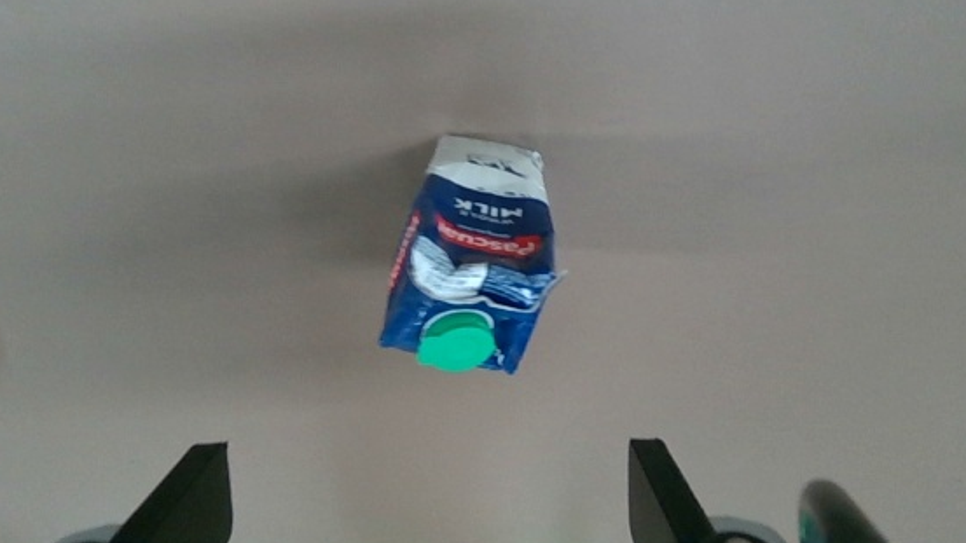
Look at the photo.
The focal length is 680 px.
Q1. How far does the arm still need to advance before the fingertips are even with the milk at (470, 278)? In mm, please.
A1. 137 mm.

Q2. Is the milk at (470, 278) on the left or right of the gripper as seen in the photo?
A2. Right.

